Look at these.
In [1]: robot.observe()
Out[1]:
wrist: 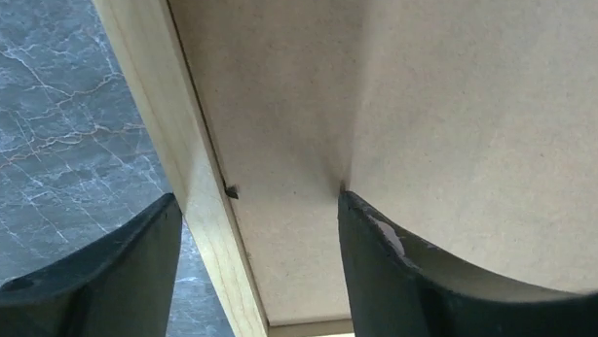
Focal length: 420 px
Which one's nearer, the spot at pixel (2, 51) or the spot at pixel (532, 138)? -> the spot at pixel (2, 51)
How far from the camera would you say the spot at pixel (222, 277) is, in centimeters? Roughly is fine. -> about 17 centimeters
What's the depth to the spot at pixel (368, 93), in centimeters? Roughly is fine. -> about 12 centimeters
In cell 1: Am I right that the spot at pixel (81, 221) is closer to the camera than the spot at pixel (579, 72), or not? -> no
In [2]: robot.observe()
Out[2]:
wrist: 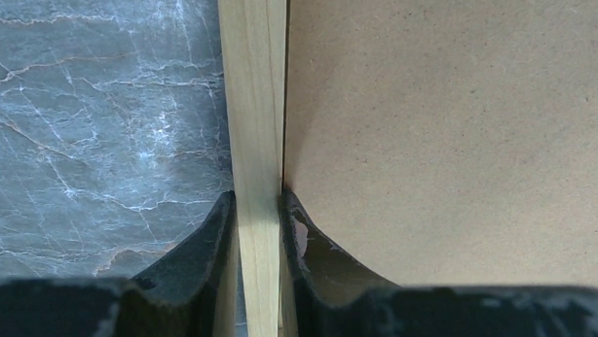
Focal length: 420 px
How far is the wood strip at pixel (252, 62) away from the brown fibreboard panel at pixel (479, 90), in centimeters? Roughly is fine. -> about 7 centimeters
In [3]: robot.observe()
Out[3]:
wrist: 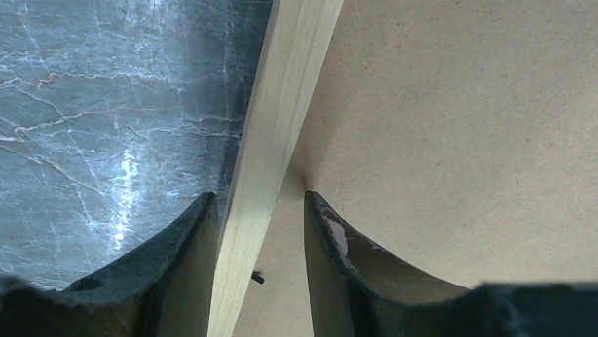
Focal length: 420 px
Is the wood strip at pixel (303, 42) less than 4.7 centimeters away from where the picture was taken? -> no
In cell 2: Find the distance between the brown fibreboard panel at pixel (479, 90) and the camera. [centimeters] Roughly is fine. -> about 12 centimeters
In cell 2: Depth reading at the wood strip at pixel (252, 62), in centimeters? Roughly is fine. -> about 11 centimeters
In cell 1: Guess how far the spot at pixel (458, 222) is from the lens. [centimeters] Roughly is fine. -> about 17 centimeters
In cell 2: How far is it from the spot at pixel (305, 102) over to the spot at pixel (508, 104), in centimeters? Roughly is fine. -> about 6 centimeters
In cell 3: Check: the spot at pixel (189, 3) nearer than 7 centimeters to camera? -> no
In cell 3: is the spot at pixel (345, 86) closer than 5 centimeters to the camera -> no
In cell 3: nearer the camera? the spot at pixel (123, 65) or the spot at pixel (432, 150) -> the spot at pixel (123, 65)
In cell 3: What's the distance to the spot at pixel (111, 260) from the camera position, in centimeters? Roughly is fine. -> about 19 centimeters
